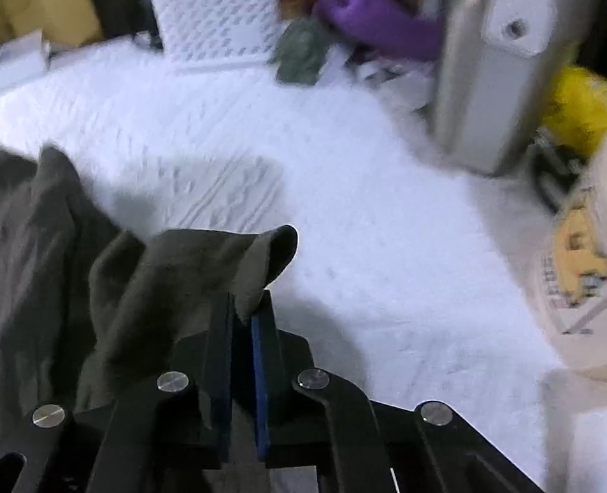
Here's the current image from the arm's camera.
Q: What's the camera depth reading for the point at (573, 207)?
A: About 14.5cm from the camera.
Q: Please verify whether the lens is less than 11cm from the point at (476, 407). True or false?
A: false
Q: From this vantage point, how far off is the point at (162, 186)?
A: Looks like 21.3cm.
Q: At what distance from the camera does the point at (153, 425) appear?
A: It's roughly 6.3cm from the lens.
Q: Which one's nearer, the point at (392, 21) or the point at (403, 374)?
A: That's the point at (403, 374).
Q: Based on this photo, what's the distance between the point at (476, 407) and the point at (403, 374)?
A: About 3.6cm.
